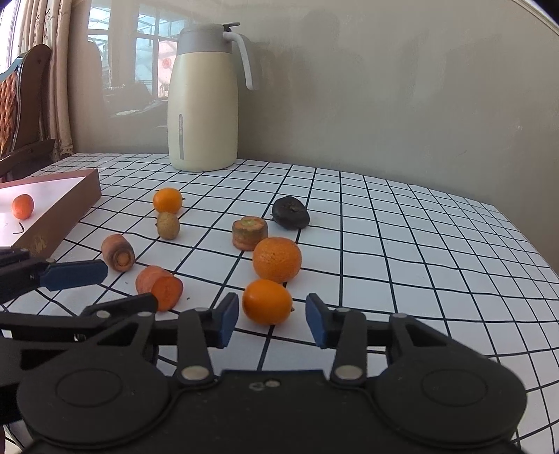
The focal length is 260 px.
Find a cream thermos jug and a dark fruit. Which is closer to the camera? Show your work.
Cream thermos jug: at (202, 104), depth ≈ 38.4 cm
Dark fruit: at (290, 213), depth ≈ 28.3 cm
Depths: 28.3 < 38.4
Closer: dark fruit
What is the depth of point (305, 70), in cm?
43.7
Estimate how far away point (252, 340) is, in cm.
16.5
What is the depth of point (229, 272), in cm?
22.4
